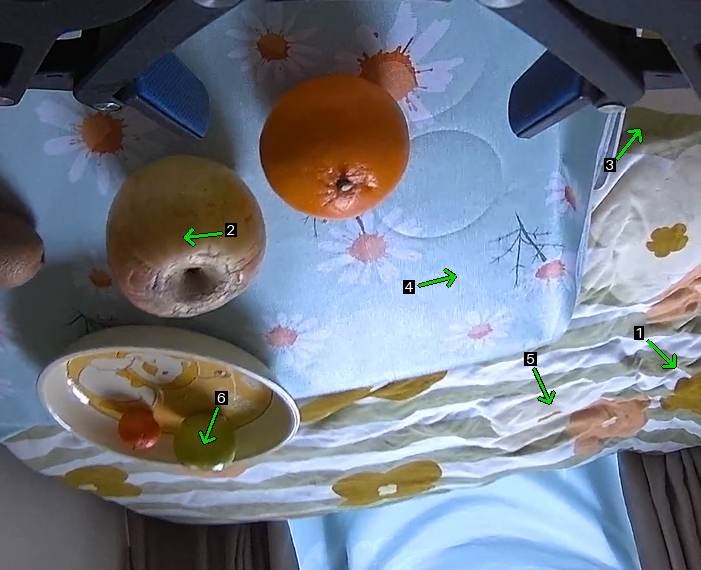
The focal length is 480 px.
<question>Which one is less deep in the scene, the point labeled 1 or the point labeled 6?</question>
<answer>Closer: the point labeled 6</answer>
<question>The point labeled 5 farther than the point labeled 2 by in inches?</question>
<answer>Approximately 29.6 inches.</answer>
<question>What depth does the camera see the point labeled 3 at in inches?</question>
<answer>19.3 inches from the camera.</answer>
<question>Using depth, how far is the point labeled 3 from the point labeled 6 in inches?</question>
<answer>The distance is about 22.7 inches.</answer>
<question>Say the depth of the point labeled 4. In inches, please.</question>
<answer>Its depth is about 11.9 inches.</answer>
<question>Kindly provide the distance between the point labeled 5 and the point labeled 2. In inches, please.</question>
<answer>Close to 36.5 inches.</answer>
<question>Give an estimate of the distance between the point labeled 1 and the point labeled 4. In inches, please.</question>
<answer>Estimated: 35.1 inches.</answer>
